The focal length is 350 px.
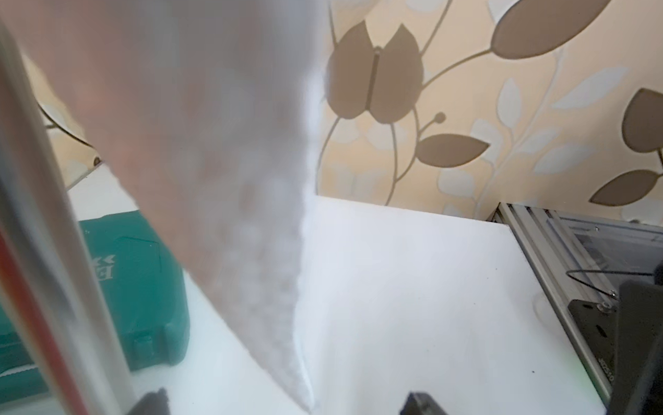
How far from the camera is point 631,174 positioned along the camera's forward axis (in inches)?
24.35

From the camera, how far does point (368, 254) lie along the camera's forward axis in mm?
489

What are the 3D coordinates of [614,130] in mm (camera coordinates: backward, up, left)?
(-585, 108, -418)

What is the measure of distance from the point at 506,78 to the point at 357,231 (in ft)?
1.000

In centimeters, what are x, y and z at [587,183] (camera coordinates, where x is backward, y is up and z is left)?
(-63.1, 3.7, -41.1)

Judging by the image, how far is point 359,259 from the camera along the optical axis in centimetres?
47.9

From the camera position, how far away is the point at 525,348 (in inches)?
15.96

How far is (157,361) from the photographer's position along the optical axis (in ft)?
1.003

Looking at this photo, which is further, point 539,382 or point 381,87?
point 381,87

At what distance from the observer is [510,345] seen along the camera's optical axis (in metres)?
0.405

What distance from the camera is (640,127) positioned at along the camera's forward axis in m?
0.580

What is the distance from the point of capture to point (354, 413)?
0.315 metres

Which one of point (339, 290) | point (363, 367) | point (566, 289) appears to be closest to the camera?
point (363, 367)

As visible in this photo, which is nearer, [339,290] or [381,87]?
[339,290]

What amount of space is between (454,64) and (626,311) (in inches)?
17.31

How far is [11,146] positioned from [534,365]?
0.455m

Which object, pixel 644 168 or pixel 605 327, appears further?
pixel 644 168

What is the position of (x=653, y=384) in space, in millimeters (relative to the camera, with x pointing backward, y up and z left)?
(-172, -73, -140)

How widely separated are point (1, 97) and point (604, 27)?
0.652 m

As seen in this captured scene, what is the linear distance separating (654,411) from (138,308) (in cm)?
34.4

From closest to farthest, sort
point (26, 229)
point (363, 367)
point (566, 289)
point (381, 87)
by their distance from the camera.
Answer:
point (26, 229) → point (363, 367) → point (566, 289) → point (381, 87)

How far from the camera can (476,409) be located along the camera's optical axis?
34.0 centimetres

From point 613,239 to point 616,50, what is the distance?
262 mm
